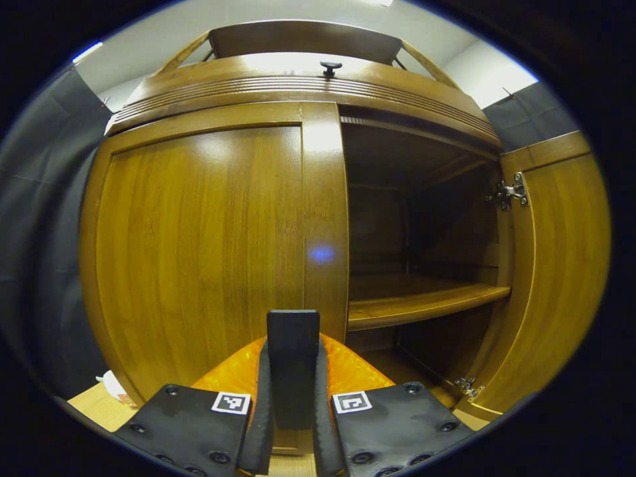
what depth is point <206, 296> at ~14.4 cm
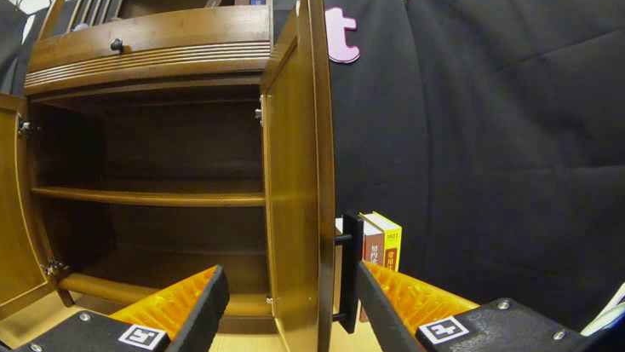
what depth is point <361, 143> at ~104.6 cm
